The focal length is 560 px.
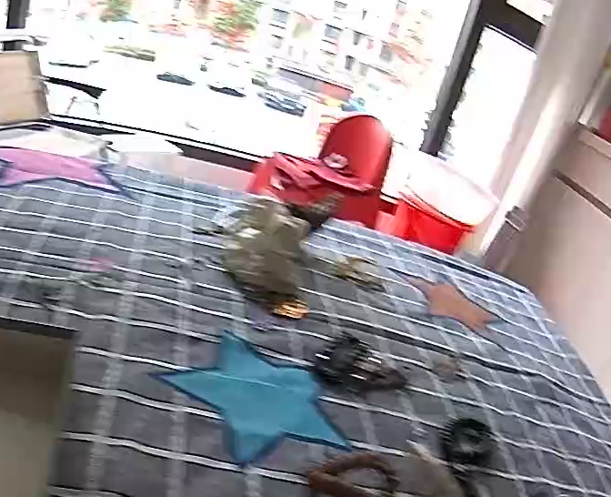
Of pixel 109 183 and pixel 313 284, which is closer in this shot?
pixel 313 284

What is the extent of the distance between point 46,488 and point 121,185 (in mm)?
449

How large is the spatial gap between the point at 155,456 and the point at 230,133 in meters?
2.181

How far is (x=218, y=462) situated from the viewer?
0.288 metres

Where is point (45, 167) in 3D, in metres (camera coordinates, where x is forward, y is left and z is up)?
(0.607, 0.293, 0.107)

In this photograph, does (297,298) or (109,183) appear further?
(109,183)

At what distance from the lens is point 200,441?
0.297 meters

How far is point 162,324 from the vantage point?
0.384 meters

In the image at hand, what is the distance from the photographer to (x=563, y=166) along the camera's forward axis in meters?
2.200

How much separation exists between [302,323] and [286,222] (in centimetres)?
9.0

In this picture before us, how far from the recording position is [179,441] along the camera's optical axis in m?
0.291

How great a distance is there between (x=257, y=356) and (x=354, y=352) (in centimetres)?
8.2

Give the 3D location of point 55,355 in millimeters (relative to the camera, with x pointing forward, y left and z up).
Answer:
(288, 139, -57)

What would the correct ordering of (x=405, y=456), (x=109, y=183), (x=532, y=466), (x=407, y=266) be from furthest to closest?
(x=407, y=266), (x=109, y=183), (x=532, y=466), (x=405, y=456)

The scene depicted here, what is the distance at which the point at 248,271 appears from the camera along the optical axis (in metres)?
0.481

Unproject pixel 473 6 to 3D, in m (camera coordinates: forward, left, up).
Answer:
(2.179, -0.754, 1.053)

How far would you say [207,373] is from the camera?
0.355 m

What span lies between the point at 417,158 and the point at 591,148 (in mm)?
730

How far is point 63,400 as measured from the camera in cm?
27.7

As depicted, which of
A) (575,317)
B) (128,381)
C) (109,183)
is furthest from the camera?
(575,317)

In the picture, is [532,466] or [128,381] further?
[532,466]

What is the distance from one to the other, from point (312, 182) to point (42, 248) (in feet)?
4.668

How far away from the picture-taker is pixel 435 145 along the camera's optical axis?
7.860 feet
